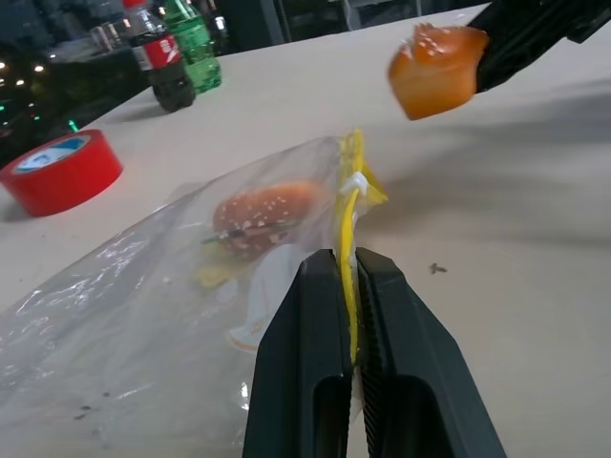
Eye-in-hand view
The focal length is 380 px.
Question: How far are the bag located at (261,219) and the spot at (256,389) from each other? In inches, please.
Answer: I'd say 7.7 in.

Question: The spot at (543,26) is how far from the spot at (63,213)? In inches, please.
Answer: ~16.5 in

Question: camera to the spot at (350,234) distance pls
In inches, please.
Answer: Looks like 3.5 in.

